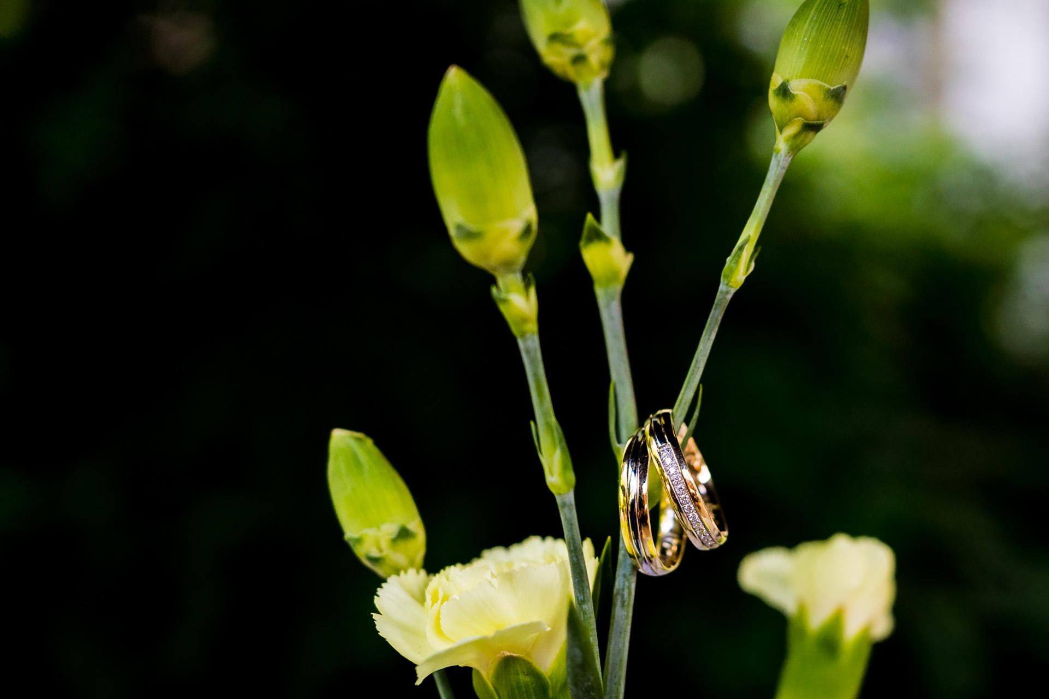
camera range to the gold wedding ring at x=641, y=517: 6.3 inches
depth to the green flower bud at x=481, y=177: 5.8 inches
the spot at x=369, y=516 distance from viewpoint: 7.1 inches
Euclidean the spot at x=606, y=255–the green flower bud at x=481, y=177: 1.1 inches
